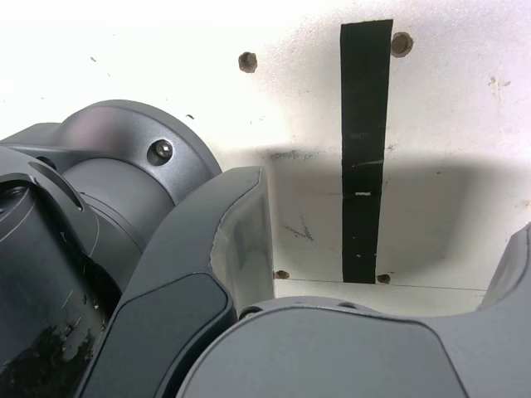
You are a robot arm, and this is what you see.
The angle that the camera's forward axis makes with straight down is 36°.
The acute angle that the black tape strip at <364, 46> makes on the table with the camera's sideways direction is 82°.
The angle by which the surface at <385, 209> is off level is 0°.
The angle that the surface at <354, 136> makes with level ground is 1°.
